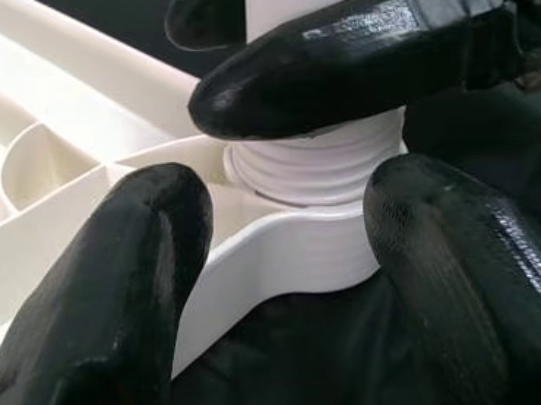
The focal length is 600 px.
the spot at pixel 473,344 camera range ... 0.065 metres.
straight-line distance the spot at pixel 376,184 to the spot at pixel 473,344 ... 0.043 metres.
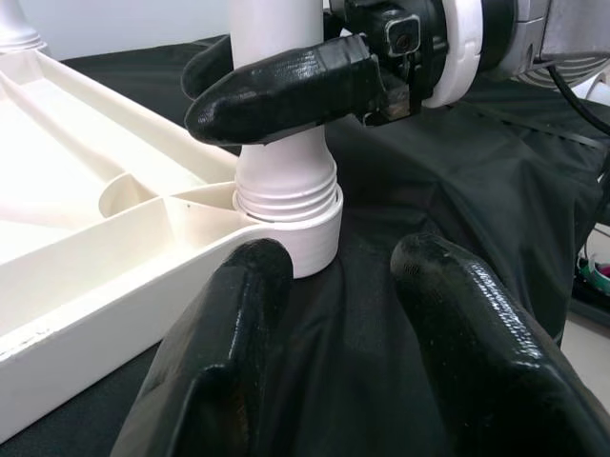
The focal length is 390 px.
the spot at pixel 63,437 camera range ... 0.110 metres.
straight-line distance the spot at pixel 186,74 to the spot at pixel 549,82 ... 0.188 metres.
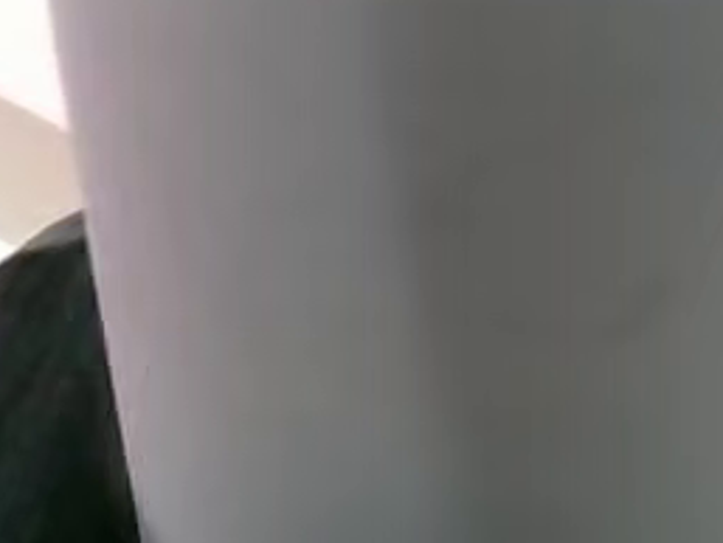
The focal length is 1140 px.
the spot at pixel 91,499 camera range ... 0.061 metres.
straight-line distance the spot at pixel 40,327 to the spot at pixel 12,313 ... 0.002 metres.
